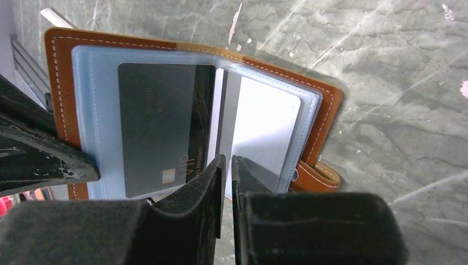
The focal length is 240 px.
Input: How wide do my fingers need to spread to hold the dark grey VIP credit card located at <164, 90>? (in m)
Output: 0.057 meters
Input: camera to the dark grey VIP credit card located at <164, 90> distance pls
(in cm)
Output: 13.5 centimeters
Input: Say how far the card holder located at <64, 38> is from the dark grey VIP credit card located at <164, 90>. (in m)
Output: 0.050 meters
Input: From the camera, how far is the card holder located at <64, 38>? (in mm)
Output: 102 millimeters
